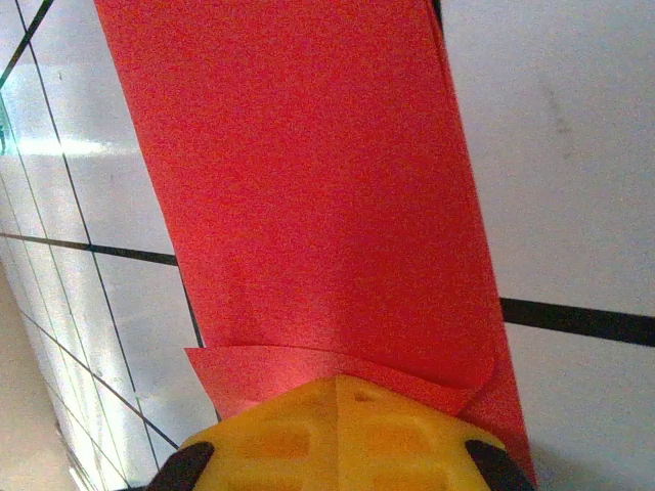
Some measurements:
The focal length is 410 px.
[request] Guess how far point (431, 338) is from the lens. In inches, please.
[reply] 2.8in
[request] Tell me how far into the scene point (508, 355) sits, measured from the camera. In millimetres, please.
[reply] 62mm
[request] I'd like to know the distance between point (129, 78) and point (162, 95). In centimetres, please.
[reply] 1.8cm
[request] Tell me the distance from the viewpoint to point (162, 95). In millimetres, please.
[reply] 105mm
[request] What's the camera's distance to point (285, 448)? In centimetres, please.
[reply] 7.1cm
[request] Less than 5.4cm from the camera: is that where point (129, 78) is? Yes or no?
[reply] no
